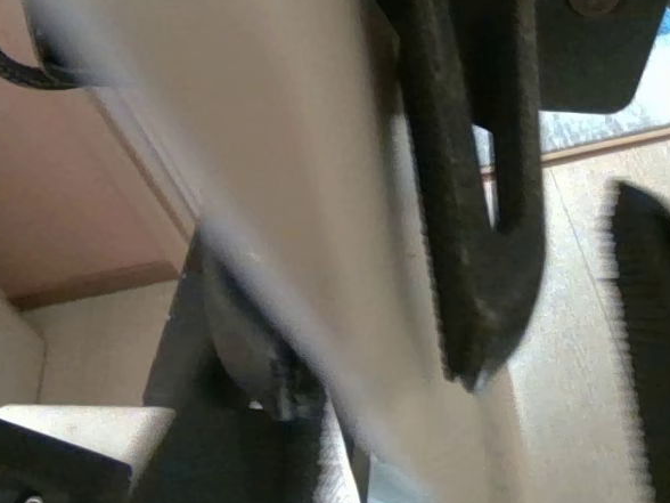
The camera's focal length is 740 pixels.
Question: Checking: how far is point (x=56, y=189) from my camera right now? Give it in inches. Number only.
Answer: 42.7

Question: Estimate the true distance between point (x=14, y=183) and point (x=11, y=283). Give it in inches. Number only.
Answer: 8.7

Question: Give an estimate of the distance between point (x=566, y=172) and point (x=563, y=300). Give it in inches. Number only.
Answer: 9.9

Question: how far point (x=72, y=301) from point (x=56, y=189)
Give it in inches. Number only.
Answer: 10.2

Question: camera to point (x=566, y=172) distance pls
Give it in inches. Number only.
Answer: 47.3

Question: Could you check which is nearer to the camera, point (x=72, y=301) or point (x=563, y=300)?
Answer: point (x=563, y=300)

Question: Could you estimate how far point (x=11, y=283) is from the camera? Give it in inches. Number only.
Answer: 48.1

